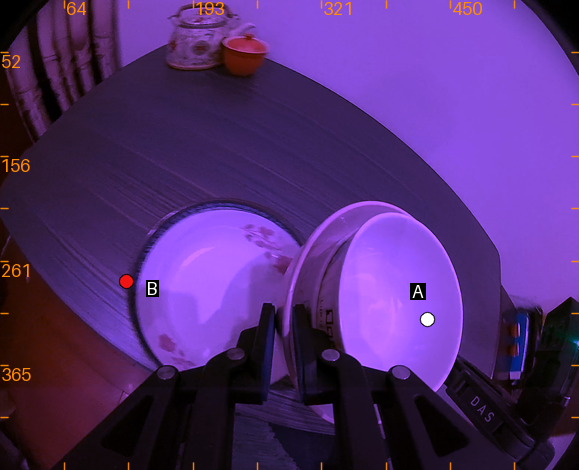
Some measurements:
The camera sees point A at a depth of 5.4 inches.
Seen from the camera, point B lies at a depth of 7.1 inches.
